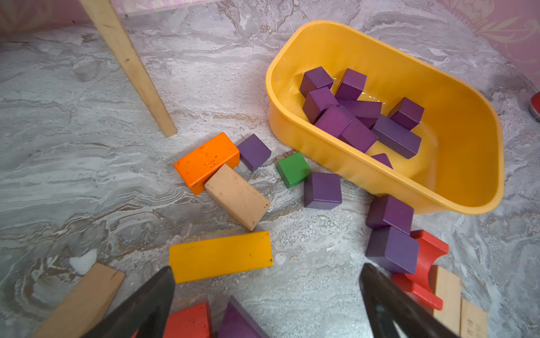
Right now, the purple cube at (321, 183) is 11.6 centimeters from the gripper tips.
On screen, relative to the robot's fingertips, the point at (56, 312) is lower.
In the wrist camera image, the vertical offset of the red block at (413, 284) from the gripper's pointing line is 7.6 centimeters down.
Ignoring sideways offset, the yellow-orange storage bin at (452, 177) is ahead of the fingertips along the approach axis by 12.6 centimeters.
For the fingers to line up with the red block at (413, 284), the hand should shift 12.9 centimeters to the right.
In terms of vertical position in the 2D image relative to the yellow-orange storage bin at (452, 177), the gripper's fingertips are further down.
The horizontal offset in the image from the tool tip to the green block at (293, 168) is 2.8 centimeters to the right.
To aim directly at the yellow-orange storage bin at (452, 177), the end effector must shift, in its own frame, down.
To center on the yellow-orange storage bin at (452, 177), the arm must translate right.
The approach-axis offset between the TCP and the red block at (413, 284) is 4.3 centimeters.
